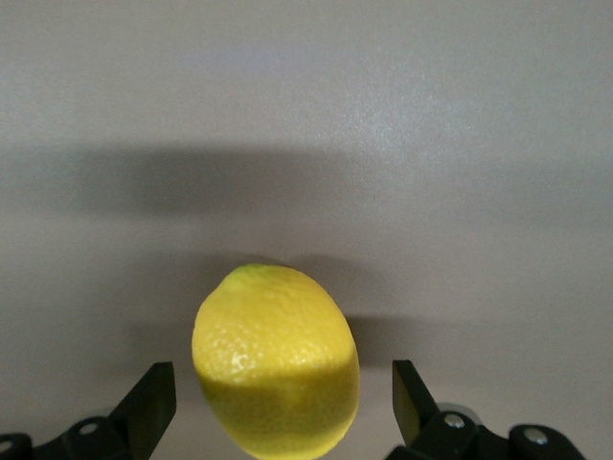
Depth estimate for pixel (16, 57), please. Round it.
Pixel (16, 57) lies at roughly 6 inches from the camera.
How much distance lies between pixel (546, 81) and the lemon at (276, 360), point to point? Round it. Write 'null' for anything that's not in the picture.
The distance separating pixel (546, 81) and the lemon at (276, 360) is roughly 6 inches.
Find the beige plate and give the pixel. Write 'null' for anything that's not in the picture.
null
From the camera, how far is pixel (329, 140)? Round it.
From the lens, pixel (329, 140) is about 6 inches away.
